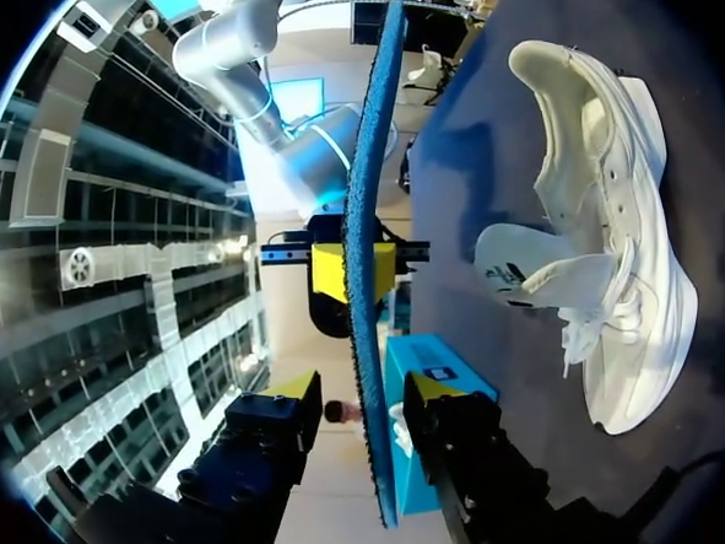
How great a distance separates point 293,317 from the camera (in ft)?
8.424

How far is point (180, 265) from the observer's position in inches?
165.06

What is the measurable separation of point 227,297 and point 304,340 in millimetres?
4198

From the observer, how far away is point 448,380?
16.17 inches

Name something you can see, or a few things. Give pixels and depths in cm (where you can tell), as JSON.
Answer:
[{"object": "shoe", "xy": [611, 244]}, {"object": "insole", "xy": [369, 219], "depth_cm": 7.0}]

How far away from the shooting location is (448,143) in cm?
55.1

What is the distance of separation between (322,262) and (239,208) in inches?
269.07

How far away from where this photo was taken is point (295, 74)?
1.888 m

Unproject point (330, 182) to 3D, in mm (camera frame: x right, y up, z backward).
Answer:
(-43, 122, -337)

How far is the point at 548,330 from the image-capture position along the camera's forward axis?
24.5 centimetres

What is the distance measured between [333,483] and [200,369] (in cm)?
451.8

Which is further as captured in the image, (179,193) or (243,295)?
(243,295)

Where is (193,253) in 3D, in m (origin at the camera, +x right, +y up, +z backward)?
(-3.501, 0.386, -4.545)

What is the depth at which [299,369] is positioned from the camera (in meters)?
2.617

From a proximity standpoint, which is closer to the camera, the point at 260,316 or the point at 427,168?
the point at 427,168

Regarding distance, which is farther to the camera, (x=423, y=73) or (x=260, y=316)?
(x=260, y=316)

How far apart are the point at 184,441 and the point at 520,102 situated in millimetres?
6481

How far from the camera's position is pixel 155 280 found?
3551 mm
